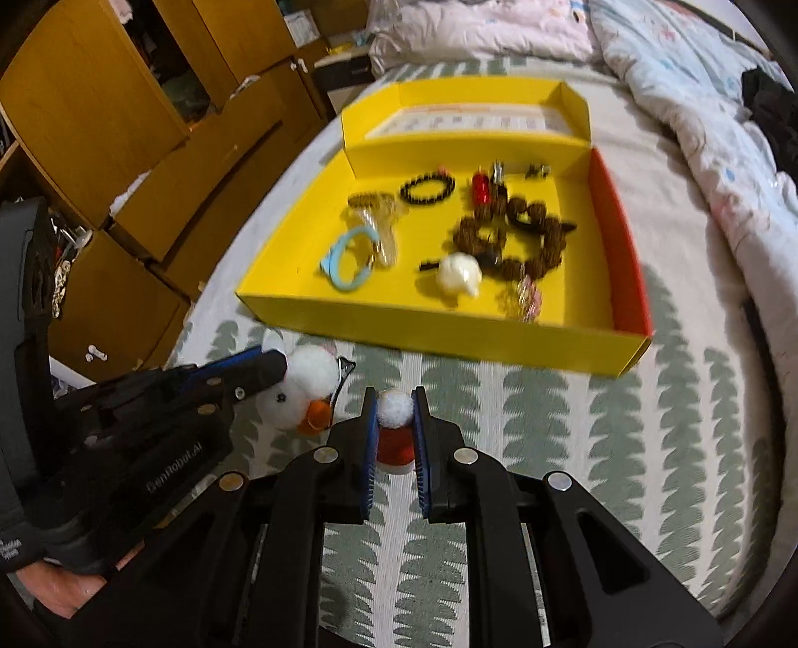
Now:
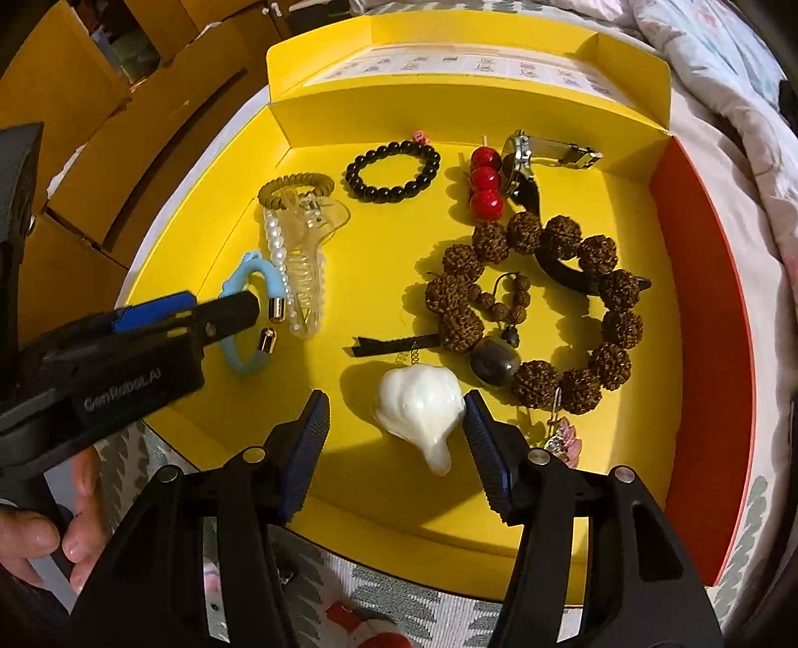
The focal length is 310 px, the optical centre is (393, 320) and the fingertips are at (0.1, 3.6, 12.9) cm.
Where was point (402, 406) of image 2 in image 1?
[453, 268]
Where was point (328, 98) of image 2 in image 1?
[383, 148]
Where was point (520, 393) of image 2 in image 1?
[504, 271]
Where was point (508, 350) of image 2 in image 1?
[495, 253]
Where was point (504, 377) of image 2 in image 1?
[495, 267]
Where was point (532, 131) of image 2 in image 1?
[507, 159]
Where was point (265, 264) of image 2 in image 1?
[367, 230]
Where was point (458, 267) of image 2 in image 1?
[467, 225]
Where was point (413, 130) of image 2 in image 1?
[437, 165]
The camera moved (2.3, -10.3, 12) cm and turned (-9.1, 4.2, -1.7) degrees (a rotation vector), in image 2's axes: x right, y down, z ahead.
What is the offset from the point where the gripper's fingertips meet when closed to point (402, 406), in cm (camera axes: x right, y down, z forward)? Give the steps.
Same point in image 1: (453, 268)
Lens distortion: small
Corrected for the turn = (453, 268) rotated by (9.1, -4.2, 1.7) degrees = (434, 218)
Disparity in y = 218 − 406 = -188 px
Pixels from centre = 218 − 320 = -102 px
Depth = (focal length × move down − pixels from centre × move ahead) ÷ disparity = (310 × (-10.3) − (-102) × 12) ÷ (-188) = (-3193 − (-1224)) ÷ (-188) = -1969 ÷ (-188) = 10.5 cm
Right of the camera = (x − centre x) × depth ÷ focal length = (402 − 393) × 10.5 ÷ 310 = 0.3 cm
Down from the camera = (y − centre y) × depth ÷ focal length = (406 − 320) × 10.5 ÷ 310 = 2.9 cm
Offset = (right, down, depth) − fingertips = (0.3, 2.9, 10.5) − (0.1, 3.6, 12.9) = (0.2, -0.7, -2.4) cm
Is that point where the fingertips would close? maybe
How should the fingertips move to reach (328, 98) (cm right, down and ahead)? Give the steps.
Same point in image 1: (383, 148)
Lens distortion: too large to triangulate
Depth ≈ 19.6 cm
Right of the camera ≈ -5.2 cm
Down from the camera ≈ -17.7 cm
Offset = (right, down, depth) − fingertips = (-5.2, -17.7, 19.6) − (0.1, 3.6, 12.9) = (-5.3, -21.3, 6.7) cm
Is that point where the fingertips would close? no
